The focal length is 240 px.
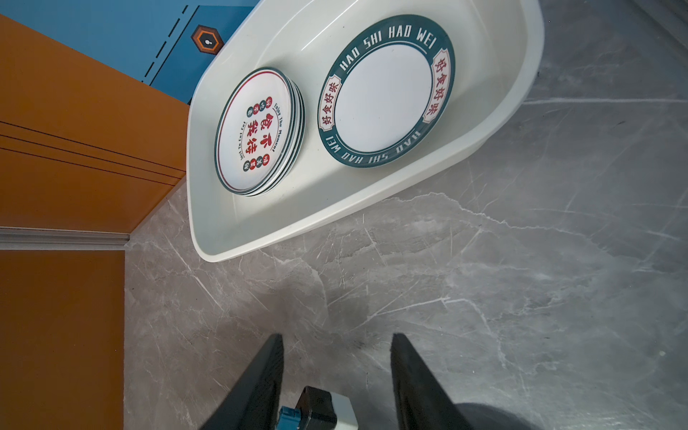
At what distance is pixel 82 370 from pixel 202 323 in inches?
17.70

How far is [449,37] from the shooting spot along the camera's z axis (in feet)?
0.905

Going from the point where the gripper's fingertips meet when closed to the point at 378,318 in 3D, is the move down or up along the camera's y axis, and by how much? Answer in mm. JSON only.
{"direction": "down", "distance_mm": 72}

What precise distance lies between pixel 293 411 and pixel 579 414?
22.6 cm

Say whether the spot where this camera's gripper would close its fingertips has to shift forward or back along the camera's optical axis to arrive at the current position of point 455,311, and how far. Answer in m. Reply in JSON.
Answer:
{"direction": "forward", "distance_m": 0.150}

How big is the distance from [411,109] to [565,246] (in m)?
0.191

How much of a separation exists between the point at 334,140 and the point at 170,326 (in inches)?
22.06

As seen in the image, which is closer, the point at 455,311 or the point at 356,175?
the point at 455,311

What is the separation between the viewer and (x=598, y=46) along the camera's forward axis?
8.28 inches

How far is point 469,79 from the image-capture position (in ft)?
0.850

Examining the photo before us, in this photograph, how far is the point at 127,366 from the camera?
2.159ft

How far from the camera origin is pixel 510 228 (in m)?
0.228

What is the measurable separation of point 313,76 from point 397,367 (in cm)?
40.4

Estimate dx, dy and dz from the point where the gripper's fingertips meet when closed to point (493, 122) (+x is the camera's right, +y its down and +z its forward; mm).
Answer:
(109, -106, 72)

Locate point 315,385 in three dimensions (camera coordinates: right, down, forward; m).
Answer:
(-0.028, 0.223, 0.324)

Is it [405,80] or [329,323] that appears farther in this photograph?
[329,323]

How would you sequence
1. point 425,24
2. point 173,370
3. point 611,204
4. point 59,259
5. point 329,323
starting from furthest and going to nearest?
1. point 59,259
2. point 173,370
3. point 329,323
4. point 425,24
5. point 611,204

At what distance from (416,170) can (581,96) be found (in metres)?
0.166

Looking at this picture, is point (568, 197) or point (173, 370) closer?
point (568, 197)

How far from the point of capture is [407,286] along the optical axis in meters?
0.274

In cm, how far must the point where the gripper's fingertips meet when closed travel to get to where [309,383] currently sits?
29.3

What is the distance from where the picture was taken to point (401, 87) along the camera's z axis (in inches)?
11.45

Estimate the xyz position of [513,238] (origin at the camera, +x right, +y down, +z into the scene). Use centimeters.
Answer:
(16.6, 2.6, 22.6)

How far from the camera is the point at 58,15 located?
0.324 meters

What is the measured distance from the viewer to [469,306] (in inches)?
9.37

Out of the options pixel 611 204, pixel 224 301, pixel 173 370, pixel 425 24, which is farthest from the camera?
pixel 173 370

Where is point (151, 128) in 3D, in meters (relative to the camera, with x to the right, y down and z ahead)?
(-0.390, -0.158, 0.510)
